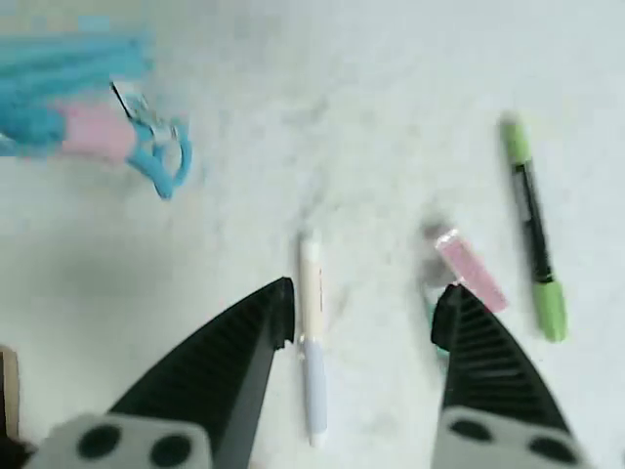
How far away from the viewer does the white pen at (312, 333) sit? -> Approximately 26.9 centimeters.
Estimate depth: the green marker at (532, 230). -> Approximately 27.1 centimeters.
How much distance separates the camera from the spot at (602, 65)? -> Approximately 26.8 centimeters.
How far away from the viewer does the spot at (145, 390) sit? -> Approximately 8.8 centimeters.
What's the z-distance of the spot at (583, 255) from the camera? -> Approximately 27.6 centimeters.
